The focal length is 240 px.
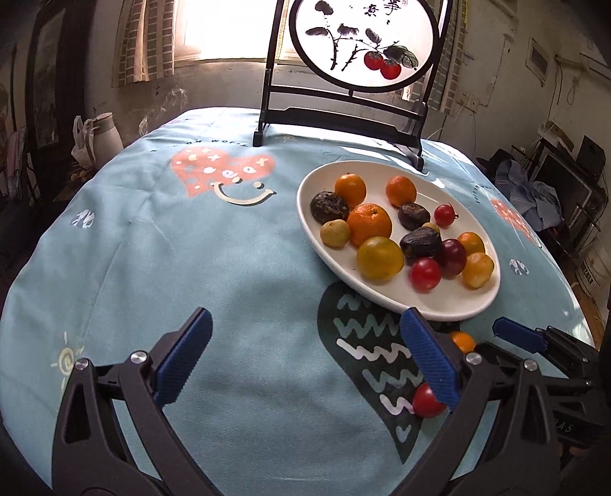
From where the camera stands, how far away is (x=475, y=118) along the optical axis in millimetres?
933

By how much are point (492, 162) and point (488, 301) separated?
124.7cm

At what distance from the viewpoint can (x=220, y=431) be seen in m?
0.10

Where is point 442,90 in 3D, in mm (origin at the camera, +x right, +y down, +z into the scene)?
(608, -673, 745)

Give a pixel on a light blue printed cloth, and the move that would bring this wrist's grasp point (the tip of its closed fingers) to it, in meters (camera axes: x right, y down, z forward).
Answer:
[172, 248], offset (-0.123, -0.029, 0.062)

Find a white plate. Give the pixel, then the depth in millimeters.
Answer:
(451, 305), 190 millimeters

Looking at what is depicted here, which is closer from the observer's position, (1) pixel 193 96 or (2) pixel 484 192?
(2) pixel 484 192

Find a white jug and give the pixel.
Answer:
(101,130)

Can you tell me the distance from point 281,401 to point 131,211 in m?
0.24

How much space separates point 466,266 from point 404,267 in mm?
71

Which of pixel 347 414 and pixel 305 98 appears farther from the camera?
pixel 305 98

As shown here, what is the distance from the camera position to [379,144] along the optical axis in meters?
0.52

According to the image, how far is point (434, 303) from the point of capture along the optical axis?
19.2 centimetres

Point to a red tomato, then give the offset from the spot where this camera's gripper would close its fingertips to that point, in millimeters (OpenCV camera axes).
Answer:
(427, 400), offset (82, 72, -15)

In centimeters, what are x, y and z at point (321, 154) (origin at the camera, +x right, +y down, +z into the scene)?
(2.8, -15.1, 38.5)

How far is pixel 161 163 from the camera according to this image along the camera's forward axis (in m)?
0.28

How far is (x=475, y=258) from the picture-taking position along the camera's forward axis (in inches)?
7.84

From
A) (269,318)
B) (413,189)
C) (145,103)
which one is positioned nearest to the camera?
(269,318)

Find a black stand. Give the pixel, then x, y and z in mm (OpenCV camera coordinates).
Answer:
[340,115], at (74, -268, 440)

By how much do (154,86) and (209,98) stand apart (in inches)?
12.90

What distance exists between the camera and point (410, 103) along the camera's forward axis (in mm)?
934

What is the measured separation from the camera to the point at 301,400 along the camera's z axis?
12.7 centimetres
